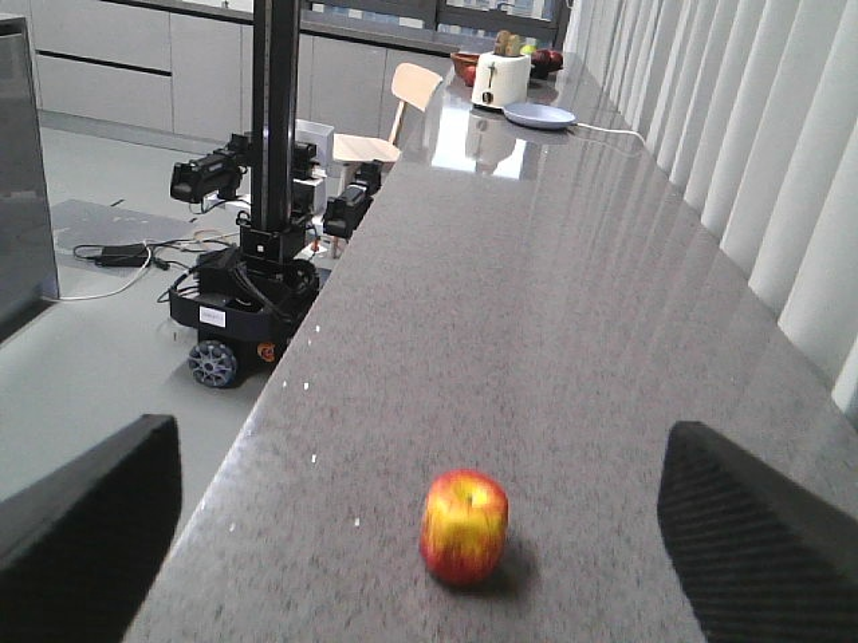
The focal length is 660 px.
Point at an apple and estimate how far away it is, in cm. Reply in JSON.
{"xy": [463, 532], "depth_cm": 47.2}
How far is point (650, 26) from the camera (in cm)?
214.5
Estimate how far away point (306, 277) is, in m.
2.297
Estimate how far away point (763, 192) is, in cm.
114.5
